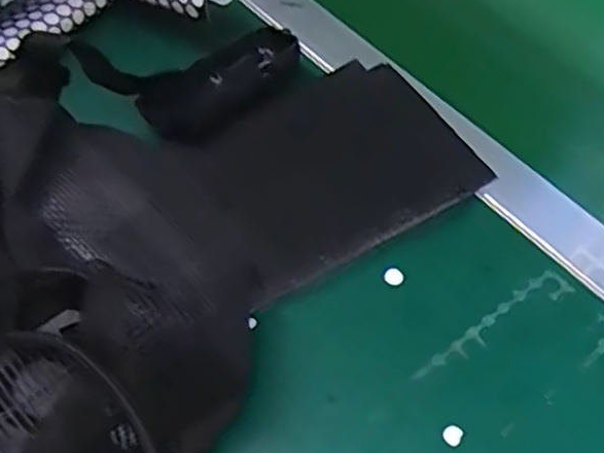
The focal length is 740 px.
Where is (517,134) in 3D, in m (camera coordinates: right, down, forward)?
(0.413, -0.176, 1.409)

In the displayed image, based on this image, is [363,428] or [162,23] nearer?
[363,428]

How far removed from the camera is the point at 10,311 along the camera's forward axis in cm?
35.6

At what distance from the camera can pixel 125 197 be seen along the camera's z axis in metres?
0.38

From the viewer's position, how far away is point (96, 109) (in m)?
0.49

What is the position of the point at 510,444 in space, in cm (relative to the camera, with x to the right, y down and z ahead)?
(10.6, 11.0, 36.1)

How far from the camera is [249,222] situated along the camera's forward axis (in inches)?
16.42

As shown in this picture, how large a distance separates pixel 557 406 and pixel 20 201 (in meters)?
0.29

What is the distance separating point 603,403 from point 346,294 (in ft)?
0.49

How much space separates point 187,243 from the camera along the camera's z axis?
14.88 inches

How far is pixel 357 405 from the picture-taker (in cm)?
37.9

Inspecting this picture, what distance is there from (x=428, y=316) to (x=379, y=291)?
0.03 m

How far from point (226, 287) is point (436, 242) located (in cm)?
13.4

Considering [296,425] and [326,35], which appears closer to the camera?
[296,425]

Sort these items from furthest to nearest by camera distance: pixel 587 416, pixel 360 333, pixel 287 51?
pixel 287 51, pixel 360 333, pixel 587 416

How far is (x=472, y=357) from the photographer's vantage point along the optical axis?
0.39 m

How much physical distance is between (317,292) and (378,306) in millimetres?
35

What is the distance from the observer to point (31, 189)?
392 millimetres

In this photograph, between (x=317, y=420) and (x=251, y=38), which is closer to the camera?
(x=317, y=420)

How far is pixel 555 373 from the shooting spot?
0.38 m

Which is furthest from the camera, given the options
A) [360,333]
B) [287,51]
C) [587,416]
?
[287,51]

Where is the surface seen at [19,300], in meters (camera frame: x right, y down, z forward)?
(-0.129, 0.034, 0.352)

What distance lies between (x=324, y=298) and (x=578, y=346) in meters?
0.14
